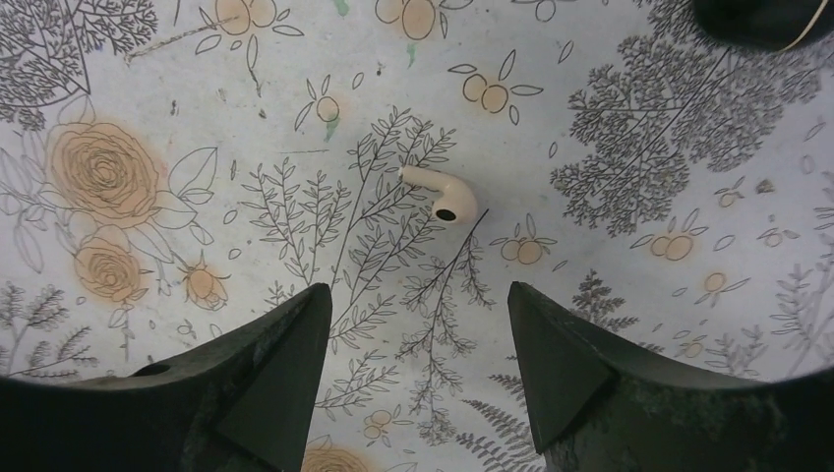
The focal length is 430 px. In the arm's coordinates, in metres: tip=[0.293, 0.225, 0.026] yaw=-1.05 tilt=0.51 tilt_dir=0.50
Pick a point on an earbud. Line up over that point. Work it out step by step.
Earbud: at (455, 206)
Going straight down, the gripper lands at: (418, 264)
Offset right in the picture ~ 0.013 m
Offset up in the picture ~ 0.027 m
Picture right, in the arm's axes = (cos(yaw), sin(yaw)) = (cos(-1.05), sin(-1.05)) = (0.498, -0.867)
Picture up, in the arm's axes = (-sin(yaw), cos(yaw)) = (0.867, 0.498)
Move = offset right * picture right + offset up * picture up = 0.013 * (0.498, -0.867) + 0.027 * (0.867, 0.498) = (0.030, 0.002) m
New position = tip + move = (0.293, 0.225) + (0.030, 0.002) = (0.323, 0.227) m
Length of the move = sqrt(0.030**2 + 0.002**2) = 0.030 m
Lined up to begin with (within 0.02 m)? 0.030 >= 0.02, so no
